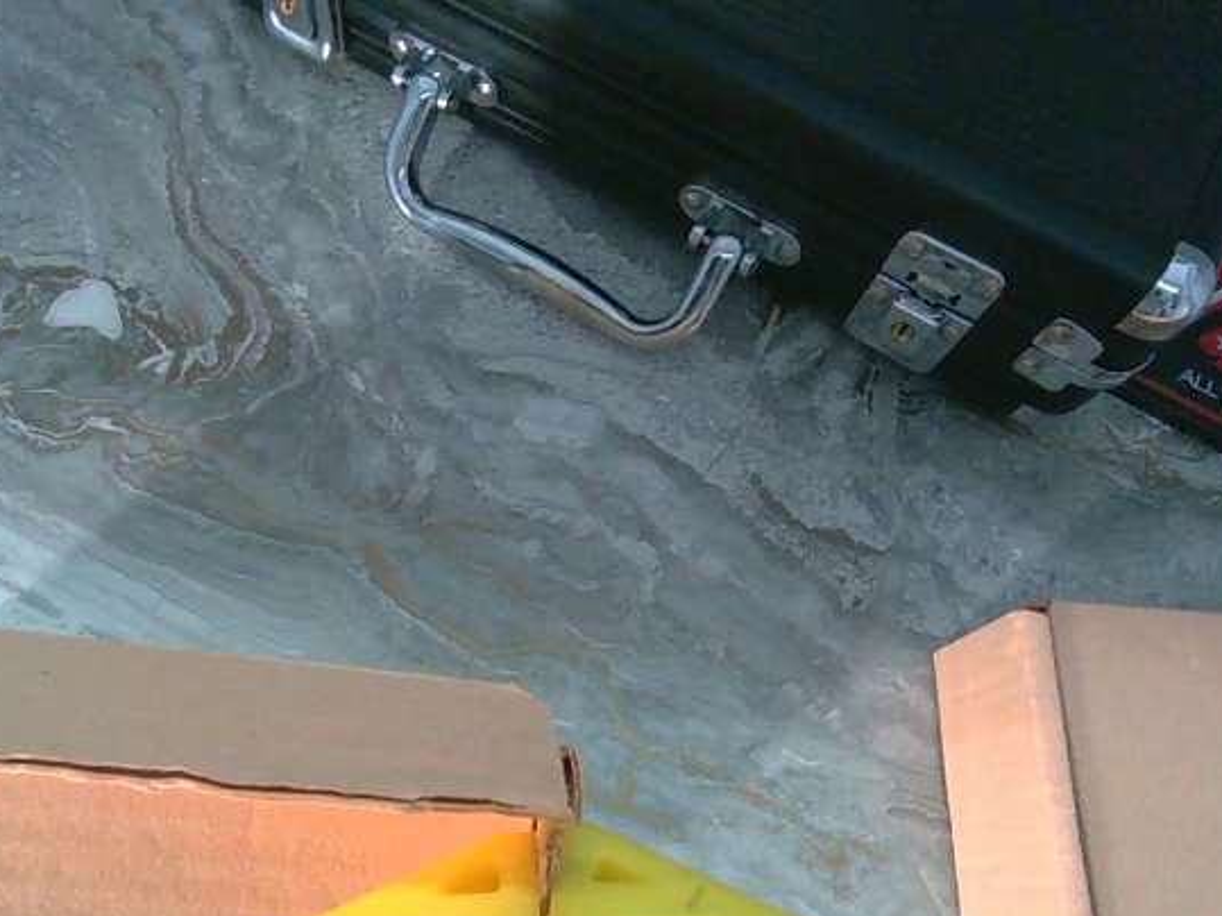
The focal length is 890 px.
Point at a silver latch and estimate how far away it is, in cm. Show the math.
Position in the image: (928, 293)
Edge pixels: (889, 357), (958, 253)
Apparent size = sqrt((958 - 889)^2 + (357 - 253)^2) = 125 px
Real size: about 3.2 cm
Depth = focal length * real size / apparent size = 890 * 3.2 / 125 = 22.8 cm
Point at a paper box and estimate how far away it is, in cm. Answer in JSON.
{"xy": [53, 826], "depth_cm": 10.6}
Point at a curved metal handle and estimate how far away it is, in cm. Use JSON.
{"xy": [520, 261], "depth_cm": 24.8}
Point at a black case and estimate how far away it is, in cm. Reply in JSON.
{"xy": [1059, 146], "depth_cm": 20.4}
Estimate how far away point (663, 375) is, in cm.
24.9
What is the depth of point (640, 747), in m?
0.211
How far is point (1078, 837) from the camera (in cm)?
16.9
